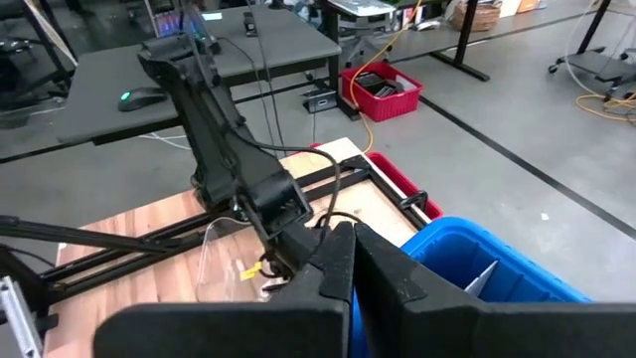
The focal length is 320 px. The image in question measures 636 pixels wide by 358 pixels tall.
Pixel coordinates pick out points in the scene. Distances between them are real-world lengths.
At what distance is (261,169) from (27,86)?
3.305m

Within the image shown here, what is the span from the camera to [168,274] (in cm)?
64.4

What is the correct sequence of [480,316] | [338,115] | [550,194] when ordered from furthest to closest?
[338,115]
[550,194]
[480,316]

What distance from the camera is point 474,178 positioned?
78.98 inches

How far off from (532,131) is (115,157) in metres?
3.022

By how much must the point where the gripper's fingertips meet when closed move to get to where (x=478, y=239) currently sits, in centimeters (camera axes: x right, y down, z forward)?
(19.9, 6.2, 32.4)

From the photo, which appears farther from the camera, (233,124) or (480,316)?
(233,124)

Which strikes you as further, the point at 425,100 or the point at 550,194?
the point at 425,100

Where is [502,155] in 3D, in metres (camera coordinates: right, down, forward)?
(1.207, -0.164, 2.157)

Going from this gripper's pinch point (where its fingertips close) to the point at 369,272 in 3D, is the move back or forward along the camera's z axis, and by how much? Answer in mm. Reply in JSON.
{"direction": "back", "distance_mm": 29}

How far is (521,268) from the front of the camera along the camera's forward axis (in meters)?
0.398

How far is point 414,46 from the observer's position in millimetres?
3494

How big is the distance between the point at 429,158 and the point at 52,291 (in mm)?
2012

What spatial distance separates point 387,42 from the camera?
3.370 m

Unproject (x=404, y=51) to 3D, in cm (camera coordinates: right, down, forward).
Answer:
(86.6, -137.3, 341.2)

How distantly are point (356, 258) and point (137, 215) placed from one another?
2.706ft

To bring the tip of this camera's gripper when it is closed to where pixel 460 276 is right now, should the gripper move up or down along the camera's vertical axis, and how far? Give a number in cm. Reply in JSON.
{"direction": "down", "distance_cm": 12.7}

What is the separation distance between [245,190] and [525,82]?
10.725 feet

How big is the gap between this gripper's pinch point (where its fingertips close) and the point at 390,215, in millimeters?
653

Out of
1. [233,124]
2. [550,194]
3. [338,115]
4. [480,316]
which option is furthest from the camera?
[338,115]

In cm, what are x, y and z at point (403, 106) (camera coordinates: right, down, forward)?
(62.5, -56.9, 250.0)

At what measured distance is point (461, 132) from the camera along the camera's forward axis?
2.358 meters

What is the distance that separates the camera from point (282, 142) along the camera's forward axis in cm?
234.7

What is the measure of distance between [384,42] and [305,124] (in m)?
1.544

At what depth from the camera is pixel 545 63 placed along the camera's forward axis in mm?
3158

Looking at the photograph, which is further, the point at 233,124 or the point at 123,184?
the point at 123,184

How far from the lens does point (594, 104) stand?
2580mm
